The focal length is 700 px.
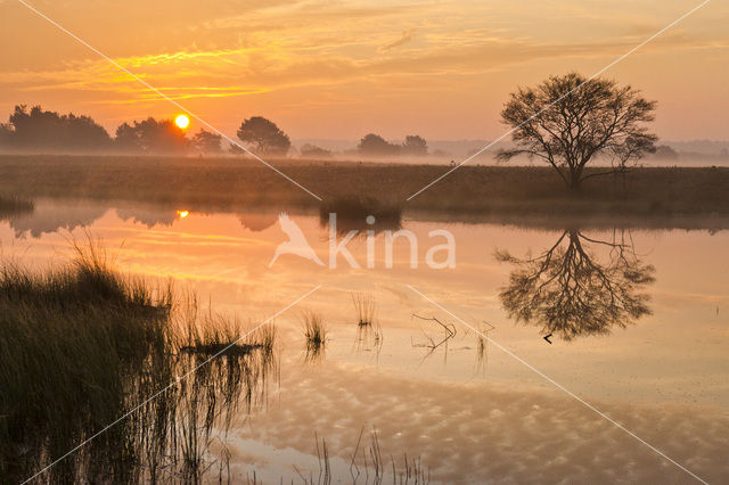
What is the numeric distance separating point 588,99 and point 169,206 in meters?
26.9

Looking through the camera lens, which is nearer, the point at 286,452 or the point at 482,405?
the point at 286,452

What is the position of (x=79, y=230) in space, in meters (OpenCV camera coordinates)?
(-11.62, -0.49, 28.48)

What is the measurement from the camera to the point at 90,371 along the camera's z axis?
25.2ft

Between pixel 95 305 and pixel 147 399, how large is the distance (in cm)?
445

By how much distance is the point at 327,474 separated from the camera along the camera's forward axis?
253 inches

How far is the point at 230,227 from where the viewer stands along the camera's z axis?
3128 cm

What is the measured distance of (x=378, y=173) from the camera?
2334 inches

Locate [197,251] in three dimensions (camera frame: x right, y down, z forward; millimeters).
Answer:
(-5511, 282, 23094)

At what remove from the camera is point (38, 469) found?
20.5ft

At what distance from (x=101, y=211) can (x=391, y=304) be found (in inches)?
1155

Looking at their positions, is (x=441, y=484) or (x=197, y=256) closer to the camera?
(x=441, y=484)

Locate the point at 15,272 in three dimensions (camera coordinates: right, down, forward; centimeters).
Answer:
(-651, 56, 1305)

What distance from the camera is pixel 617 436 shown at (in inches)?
294

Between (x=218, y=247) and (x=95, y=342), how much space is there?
15.9 m

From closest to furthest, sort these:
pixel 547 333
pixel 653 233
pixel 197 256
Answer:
pixel 547 333
pixel 197 256
pixel 653 233

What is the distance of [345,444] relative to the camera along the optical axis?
7117 millimetres

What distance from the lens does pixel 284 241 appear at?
84.9ft

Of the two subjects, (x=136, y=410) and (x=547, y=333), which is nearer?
(x=136, y=410)

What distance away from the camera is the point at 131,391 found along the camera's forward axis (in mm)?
7648

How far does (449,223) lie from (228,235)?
11058mm

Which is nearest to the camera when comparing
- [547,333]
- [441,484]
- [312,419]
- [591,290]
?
[441,484]

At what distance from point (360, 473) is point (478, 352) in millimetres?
4905
